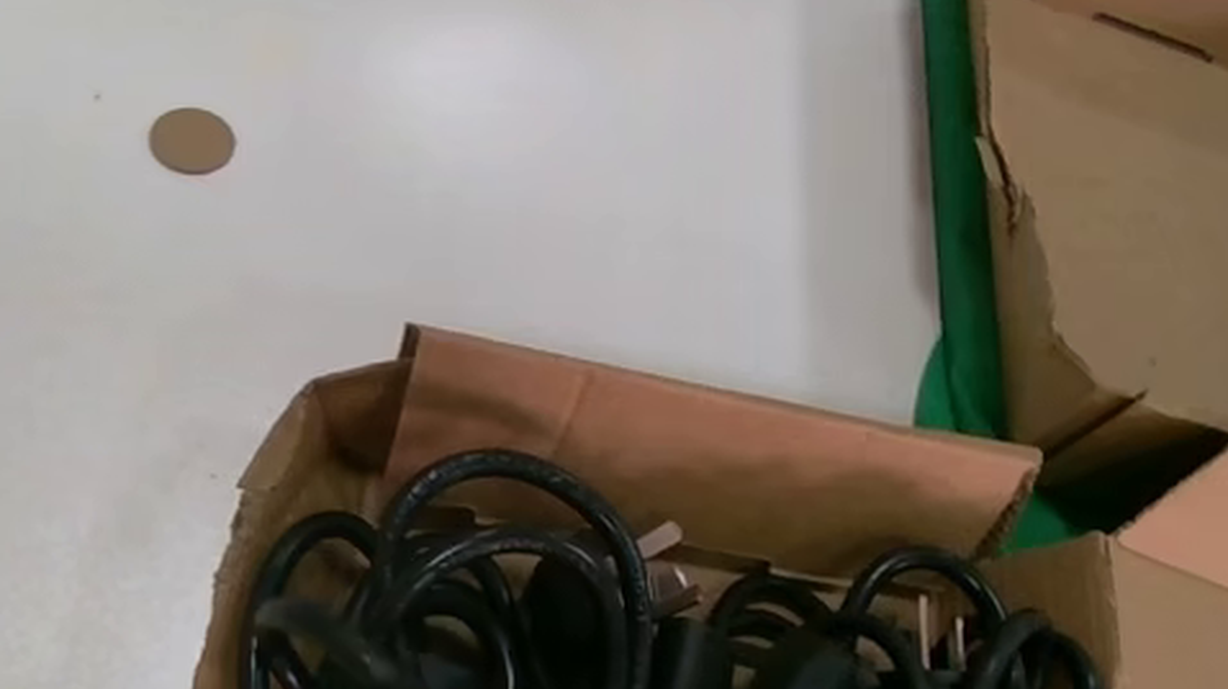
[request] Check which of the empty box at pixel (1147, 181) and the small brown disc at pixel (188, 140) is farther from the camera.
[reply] the empty box
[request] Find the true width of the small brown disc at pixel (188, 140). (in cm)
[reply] 2.7 cm
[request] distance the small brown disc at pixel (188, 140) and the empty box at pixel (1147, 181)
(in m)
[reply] 0.366 m
